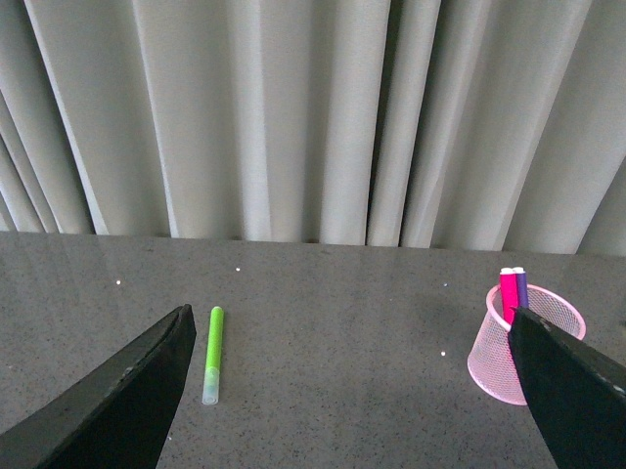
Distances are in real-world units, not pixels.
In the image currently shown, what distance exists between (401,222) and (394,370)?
29.8 cm

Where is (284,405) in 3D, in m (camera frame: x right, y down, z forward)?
(-0.029, 0.167, 0.392)

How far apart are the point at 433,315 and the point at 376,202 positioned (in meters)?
0.205

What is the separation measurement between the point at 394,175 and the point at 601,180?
316mm

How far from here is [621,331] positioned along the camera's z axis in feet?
1.681

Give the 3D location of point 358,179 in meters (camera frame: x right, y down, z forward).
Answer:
(0.070, -0.093, 0.599)

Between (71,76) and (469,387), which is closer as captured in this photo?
(469,387)

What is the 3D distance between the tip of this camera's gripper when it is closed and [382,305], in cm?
44.8

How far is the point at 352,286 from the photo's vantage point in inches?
22.32

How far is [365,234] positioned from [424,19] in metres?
0.331

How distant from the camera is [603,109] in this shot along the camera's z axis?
0.549 m

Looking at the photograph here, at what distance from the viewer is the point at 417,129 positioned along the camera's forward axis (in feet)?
1.905

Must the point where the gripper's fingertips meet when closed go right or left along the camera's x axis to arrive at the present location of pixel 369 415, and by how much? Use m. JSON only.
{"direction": "right", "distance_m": 0.047}

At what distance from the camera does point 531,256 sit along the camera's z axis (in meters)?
0.668

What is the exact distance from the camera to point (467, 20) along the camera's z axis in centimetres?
48.0

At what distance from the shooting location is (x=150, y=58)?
0.501 m

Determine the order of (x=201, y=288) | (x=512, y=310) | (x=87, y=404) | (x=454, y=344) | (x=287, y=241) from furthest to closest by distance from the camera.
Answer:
(x=287, y=241) > (x=201, y=288) > (x=454, y=344) > (x=512, y=310) > (x=87, y=404)

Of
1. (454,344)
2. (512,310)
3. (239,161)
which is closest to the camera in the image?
(512,310)

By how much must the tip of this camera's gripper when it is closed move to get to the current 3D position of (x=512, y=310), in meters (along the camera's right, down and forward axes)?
(0.195, 0.051, 0.296)

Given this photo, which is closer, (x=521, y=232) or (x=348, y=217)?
(x=348, y=217)

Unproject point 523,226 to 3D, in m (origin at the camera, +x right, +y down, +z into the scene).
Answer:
(0.371, -0.025, 0.683)

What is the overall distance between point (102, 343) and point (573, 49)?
2.246ft

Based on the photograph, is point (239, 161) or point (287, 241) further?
point (287, 241)

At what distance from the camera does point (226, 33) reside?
0.529 metres

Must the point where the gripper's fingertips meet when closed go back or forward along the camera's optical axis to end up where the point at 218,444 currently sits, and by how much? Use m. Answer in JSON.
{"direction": "forward", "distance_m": 0.253}

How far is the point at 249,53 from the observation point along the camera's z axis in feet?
1.691

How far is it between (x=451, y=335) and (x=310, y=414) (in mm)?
214
